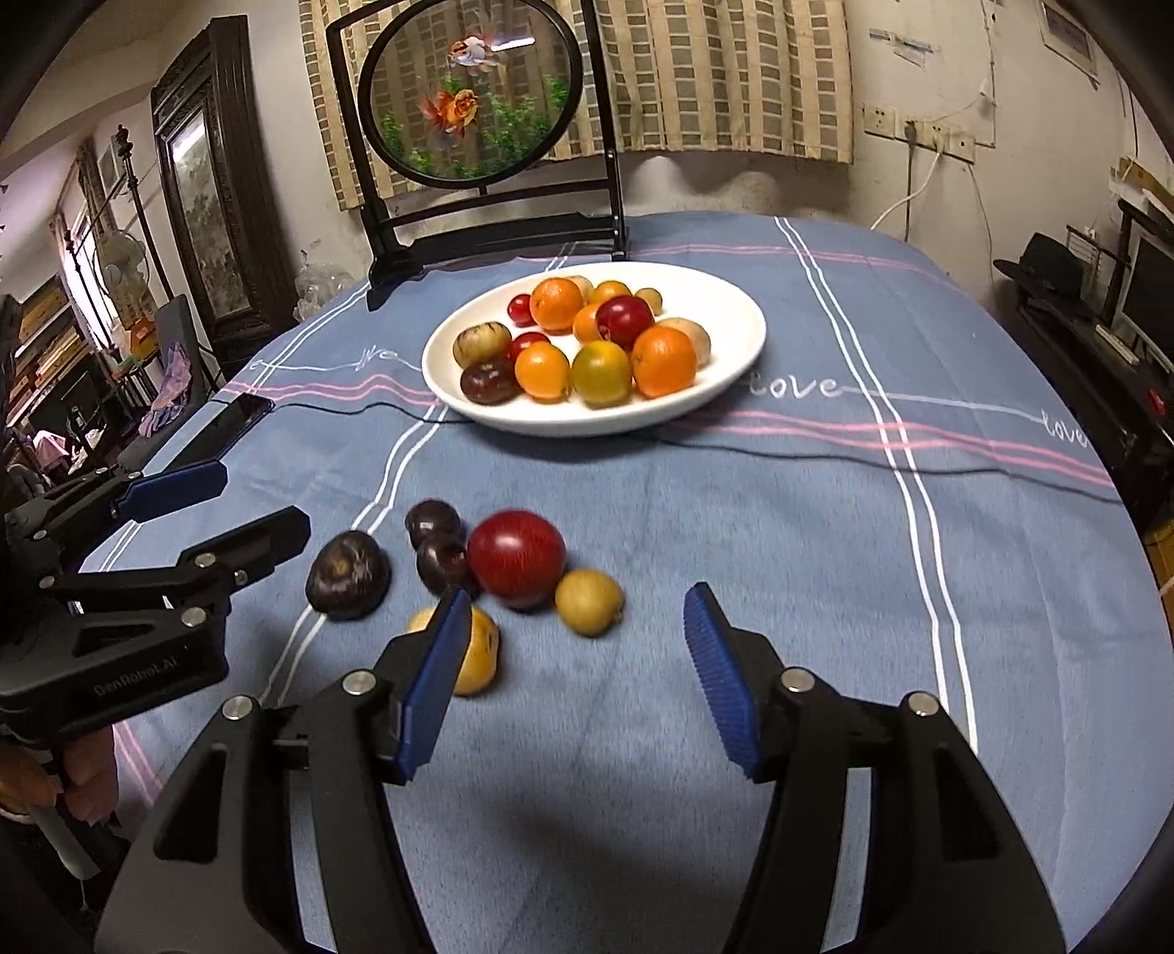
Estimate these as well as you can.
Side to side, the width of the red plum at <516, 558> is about 4 cm.
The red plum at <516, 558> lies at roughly 18 cm from the camera.
